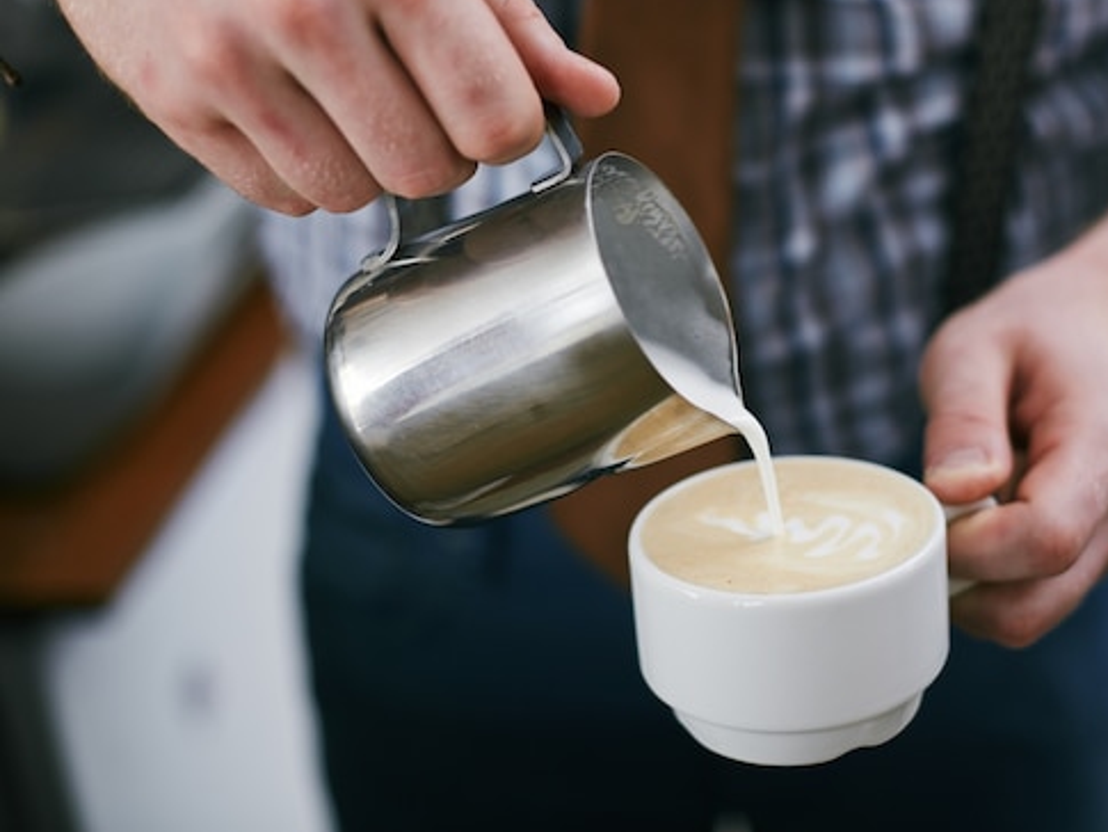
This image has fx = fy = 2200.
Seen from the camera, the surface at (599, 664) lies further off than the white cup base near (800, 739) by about 19.9 centimeters.
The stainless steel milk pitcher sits 53.6 centimeters from the camera.
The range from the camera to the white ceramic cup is 54.7 centimeters.
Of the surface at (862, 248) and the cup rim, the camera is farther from the surface at (862, 248).
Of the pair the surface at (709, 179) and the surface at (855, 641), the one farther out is the surface at (709, 179).
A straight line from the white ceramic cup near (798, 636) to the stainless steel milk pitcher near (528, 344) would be 9.9 centimeters long.
